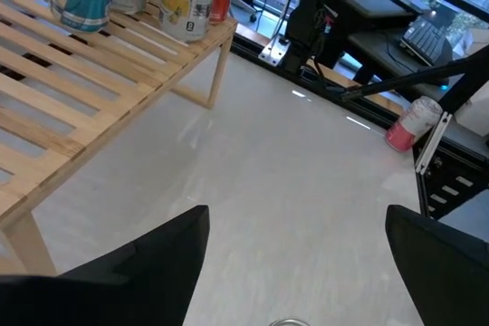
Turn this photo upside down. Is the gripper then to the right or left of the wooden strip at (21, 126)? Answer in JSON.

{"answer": "left"}

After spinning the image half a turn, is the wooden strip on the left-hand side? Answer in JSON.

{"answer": "no"}

